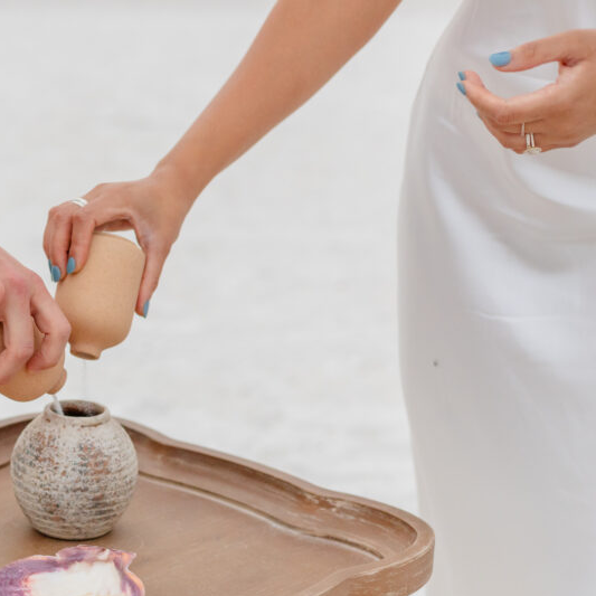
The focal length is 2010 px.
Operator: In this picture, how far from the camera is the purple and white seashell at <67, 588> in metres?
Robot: 1.57 m
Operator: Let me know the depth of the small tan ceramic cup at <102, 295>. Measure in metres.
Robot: 1.73 m
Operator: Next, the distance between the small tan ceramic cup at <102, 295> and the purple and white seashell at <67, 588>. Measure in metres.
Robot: 0.29 m
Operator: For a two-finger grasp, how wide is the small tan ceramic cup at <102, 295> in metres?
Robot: 0.07 m
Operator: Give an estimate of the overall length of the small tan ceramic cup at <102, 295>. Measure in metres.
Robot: 0.11 m
